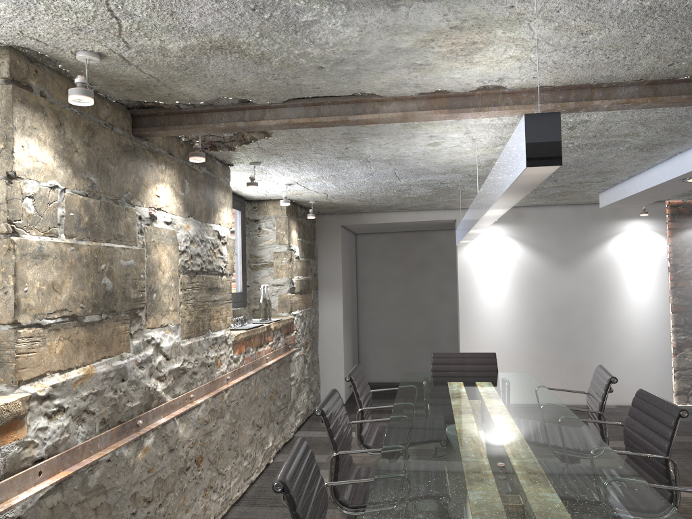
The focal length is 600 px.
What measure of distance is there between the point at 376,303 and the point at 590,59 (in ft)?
20.2

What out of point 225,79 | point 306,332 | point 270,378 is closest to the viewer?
point 225,79

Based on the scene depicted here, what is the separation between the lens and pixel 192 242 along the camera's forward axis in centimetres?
319

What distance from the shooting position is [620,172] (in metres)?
4.47

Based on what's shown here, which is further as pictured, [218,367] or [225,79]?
[218,367]

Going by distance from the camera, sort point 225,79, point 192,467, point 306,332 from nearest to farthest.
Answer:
point 225,79, point 192,467, point 306,332

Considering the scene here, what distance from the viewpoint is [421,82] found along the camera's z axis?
230 centimetres

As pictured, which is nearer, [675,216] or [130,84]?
[130,84]

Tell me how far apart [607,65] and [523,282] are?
456 cm

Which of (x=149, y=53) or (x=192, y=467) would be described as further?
(x=192, y=467)

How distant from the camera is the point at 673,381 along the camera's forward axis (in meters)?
6.25

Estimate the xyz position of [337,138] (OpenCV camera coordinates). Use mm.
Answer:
(-45, -642, 3171)

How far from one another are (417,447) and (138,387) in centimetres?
120

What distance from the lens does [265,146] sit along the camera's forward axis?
10.9ft

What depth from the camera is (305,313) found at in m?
6.11

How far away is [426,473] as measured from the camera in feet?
6.97

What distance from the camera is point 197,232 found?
10.7 ft

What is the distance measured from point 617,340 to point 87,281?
5.70 metres

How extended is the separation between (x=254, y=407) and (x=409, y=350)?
405 centimetres

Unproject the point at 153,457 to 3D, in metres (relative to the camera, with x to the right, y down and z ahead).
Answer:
(-0.86, 0.88, 2.68)

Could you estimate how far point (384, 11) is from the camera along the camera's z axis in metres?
1.68

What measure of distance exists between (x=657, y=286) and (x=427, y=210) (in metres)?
2.54

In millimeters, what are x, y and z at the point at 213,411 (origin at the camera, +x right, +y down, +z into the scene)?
(-759, 871, 3425)
